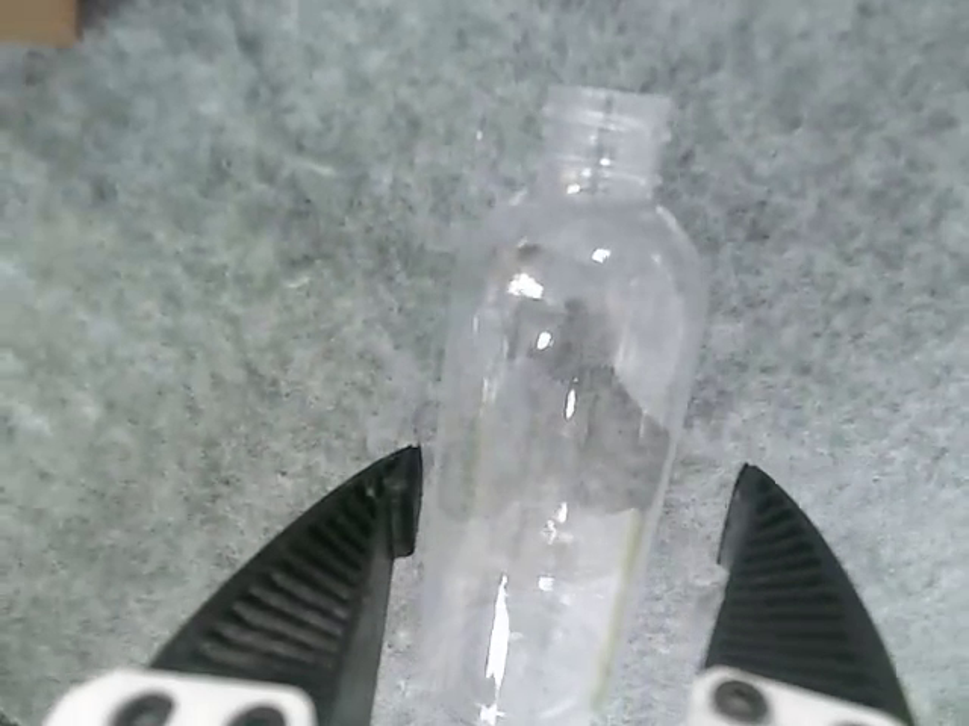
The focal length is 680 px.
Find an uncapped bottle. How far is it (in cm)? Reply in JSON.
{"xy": [568, 335], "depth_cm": 13.4}
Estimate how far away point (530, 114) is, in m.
0.12
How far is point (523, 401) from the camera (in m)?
0.14
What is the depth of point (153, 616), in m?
0.16
